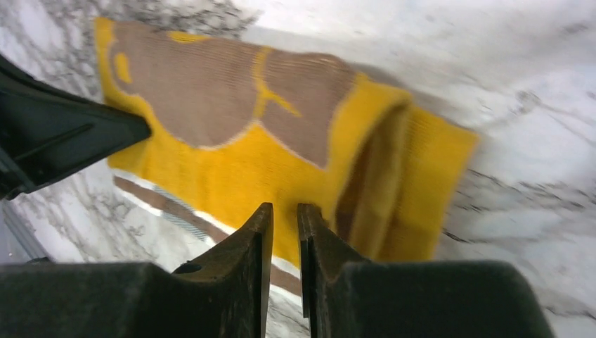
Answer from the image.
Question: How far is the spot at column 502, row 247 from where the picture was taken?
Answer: Seen from the camera, the spot at column 502, row 247 lies at a depth of 4.8 inches.

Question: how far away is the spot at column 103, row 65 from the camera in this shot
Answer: The camera is separated from the spot at column 103, row 65 by 8.8 inches.

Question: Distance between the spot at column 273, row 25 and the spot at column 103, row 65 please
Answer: The vector from the spot at column 273, row 25 to the spot at column 103, row 65 has a length of 5.8 inches.

